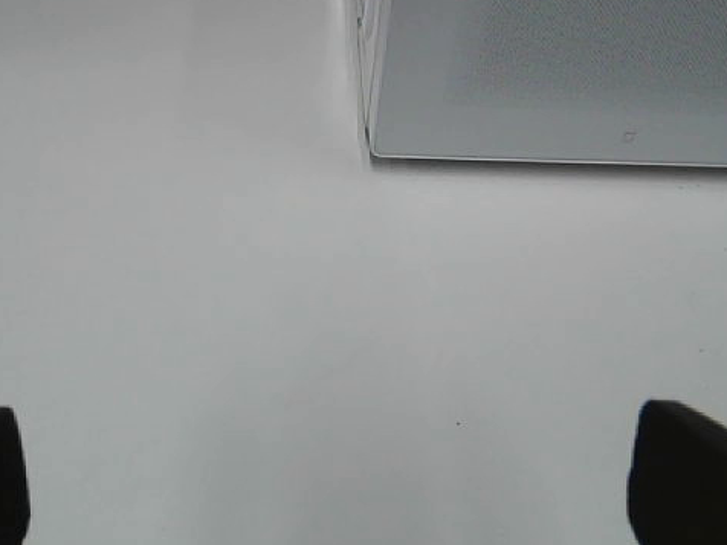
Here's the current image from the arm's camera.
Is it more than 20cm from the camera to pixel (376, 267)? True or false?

True

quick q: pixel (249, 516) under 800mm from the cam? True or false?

True

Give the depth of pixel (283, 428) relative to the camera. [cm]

Around 39.9cm

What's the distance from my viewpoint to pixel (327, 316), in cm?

Around 45.0cm

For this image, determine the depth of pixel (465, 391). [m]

Around 0.423m

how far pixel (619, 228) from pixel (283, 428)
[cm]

Around 26.7cm

